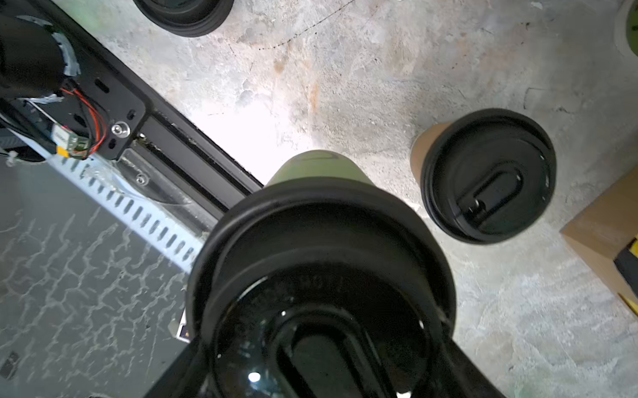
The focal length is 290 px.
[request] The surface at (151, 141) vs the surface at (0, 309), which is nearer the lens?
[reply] surface at (151, 141)
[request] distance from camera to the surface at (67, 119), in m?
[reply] 0.277
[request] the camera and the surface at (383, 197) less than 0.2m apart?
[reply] Yes
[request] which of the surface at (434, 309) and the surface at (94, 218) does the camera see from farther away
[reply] surface at (94, 218)
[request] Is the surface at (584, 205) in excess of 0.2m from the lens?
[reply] Yes
